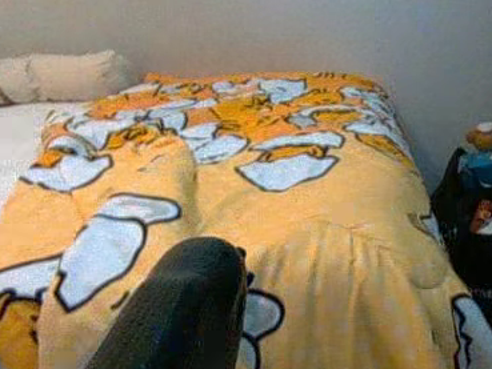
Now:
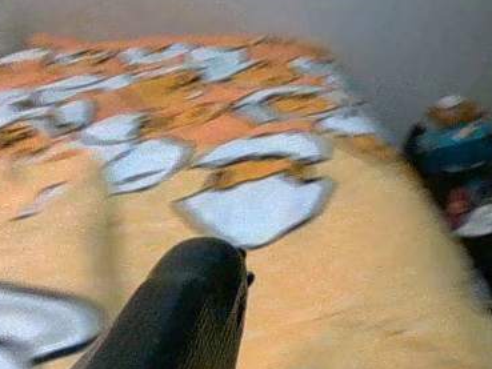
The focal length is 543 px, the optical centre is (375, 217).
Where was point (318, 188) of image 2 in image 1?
[330, 161]
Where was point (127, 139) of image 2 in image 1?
[210, 136]
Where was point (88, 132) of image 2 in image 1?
[184, 132]
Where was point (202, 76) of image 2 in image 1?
[271, 98]
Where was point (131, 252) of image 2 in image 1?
[204, 190]
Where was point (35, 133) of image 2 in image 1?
[148, 132]
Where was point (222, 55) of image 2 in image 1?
[287, 85]
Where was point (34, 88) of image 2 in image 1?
[148, 108]
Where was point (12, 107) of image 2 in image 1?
[133, 118]
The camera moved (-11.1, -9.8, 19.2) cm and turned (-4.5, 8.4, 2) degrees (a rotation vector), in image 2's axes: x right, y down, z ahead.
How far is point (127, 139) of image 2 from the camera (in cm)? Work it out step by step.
Match in image 1: (210, 136)
Lens distortion: small
With the camera's turn undone = (210, 136) rotated by (4.5, -8.4, -2) degrees = (111, 93)
Shift in y = 93 - 139 = -46 px
Pixels from centre = 93 - 217 = -124 px
Depth = (focal length · move down - pixels from centre · move ahead) / shift = (543 · (-9.8) - (-124) · 19.2) / (-46) = (-5321.4 - (-2380.8)) / (-46) = -2940.6 / (-46) = 63.9 cm
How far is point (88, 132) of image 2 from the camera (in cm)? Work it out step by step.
Match in image 1: (184, 132)
Lens distortion: small
With the camera's turn undone = (184, 132) rotated by (4.5, -8.4, -2) degrees = (81, 89)
Shift in y = 89 - 132 = -43 px
Pixels from centre = 89 - 217 = -128 px
Depth = (focal length · move down - pixels from centre · move ahead) / shift = (543 · (-9.8) - (-128) · 19.2) / (-43) = (-5321.4 - (-2457.6)) / (-43) = -2863.8 / (-43) = 66.6 cm
